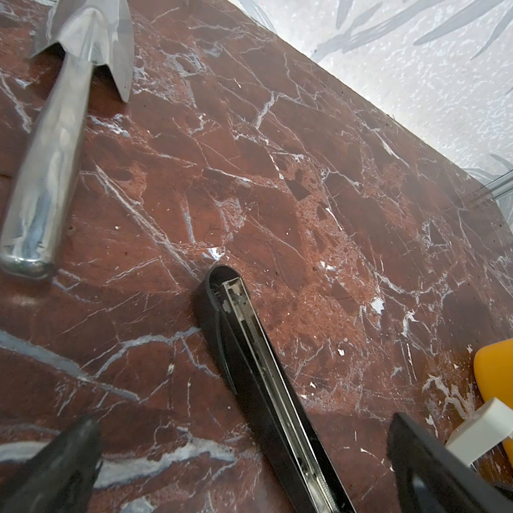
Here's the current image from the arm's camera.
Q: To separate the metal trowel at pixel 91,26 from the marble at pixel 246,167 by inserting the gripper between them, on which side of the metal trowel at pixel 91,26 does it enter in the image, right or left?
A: Right.
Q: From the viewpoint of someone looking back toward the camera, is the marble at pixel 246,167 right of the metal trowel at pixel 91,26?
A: No.
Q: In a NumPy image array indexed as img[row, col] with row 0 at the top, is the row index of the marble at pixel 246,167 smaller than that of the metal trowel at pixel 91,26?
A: No.
